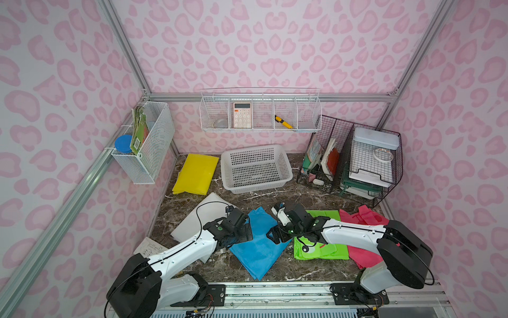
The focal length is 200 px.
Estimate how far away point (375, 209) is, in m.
0.977
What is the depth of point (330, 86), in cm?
96.0
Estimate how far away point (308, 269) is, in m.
0.810
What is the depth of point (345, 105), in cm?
103.1
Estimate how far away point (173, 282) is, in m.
0.561
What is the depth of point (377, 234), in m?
0.485
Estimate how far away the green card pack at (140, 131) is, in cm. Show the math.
Actual span ≈ 17.8 cm
Endpoints: (138, 155), (142, 107)
Span in pixels = √((142 − 138)² + (155 − 107)²) = 48 px
Distance from the camera = focal length × actual span ÷ span in pixels = 200 × 17.8 ÷ 48 = 74.2 cm
